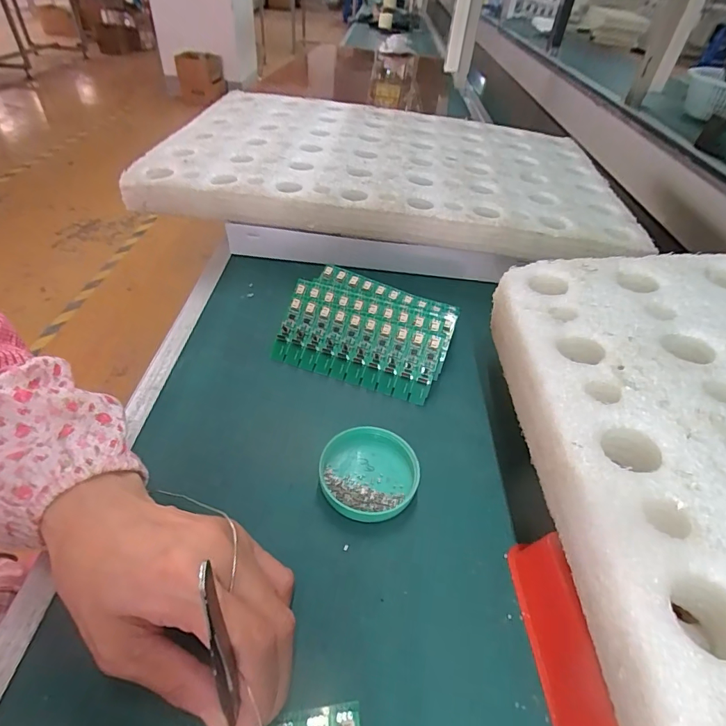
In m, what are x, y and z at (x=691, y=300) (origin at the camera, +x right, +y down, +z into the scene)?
(0.209, -0.040, 0.276)

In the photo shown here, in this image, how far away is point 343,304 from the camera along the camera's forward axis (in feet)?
1.24

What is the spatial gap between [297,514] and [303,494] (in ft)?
0.04

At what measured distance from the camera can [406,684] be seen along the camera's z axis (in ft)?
0.71

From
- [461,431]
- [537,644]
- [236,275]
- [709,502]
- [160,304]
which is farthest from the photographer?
[160,304]

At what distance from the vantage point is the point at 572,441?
203 millimetres

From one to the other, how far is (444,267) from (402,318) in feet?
0.42

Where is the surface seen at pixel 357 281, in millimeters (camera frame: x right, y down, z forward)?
(-6, -77, 411)

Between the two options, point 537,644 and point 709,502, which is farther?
point 537,644

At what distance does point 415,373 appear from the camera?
13.87 inches

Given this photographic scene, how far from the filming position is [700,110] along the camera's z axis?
1094 millimetres

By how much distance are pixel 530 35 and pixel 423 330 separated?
1809 millimetres

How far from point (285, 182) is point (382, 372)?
0.25 metres

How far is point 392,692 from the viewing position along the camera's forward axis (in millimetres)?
212

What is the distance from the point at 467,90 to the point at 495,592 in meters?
1.20

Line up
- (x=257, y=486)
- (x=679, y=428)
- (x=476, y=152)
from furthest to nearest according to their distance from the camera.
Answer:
(x=476, y=152) → (x=257, y=486) → (x=679, y=428)

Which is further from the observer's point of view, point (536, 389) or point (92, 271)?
point (92, 271)

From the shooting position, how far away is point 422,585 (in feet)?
0.82

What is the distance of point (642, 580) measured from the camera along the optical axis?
0.521 feet

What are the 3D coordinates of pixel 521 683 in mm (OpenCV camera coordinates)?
(80, 162, 218)

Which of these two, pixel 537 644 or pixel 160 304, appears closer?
pixel 537 644

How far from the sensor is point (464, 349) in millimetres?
416

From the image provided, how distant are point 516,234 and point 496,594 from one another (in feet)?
1.05
